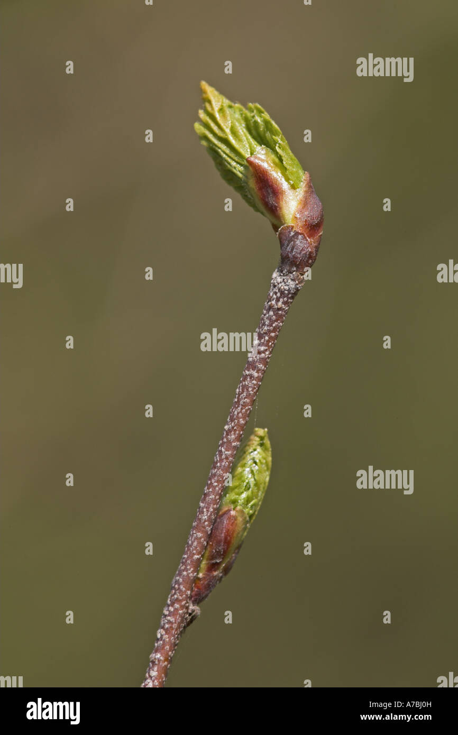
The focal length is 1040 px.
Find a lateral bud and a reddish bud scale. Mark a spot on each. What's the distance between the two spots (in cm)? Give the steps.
Lateral bud: pixel (235, 515), depth ≈ 5.6 cm
Reddish bud scale: pixel (220, 551), depth ≈ 5.6 cm
Difference in the image plane ≈ 0.2 cm
Depth difference = 5.6 − 5.6 = 0.0 cm
Distance = √(difference in the image plane² + depth difference²) = √(0.2² + 0.0²) = 0.2 cm
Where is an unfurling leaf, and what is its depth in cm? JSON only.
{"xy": [260, 165], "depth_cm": 5.5}
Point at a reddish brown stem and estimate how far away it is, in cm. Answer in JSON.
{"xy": [234, 429], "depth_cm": 5.2}
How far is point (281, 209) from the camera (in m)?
0.055
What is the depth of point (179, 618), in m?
0.053
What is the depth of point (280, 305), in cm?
5.3
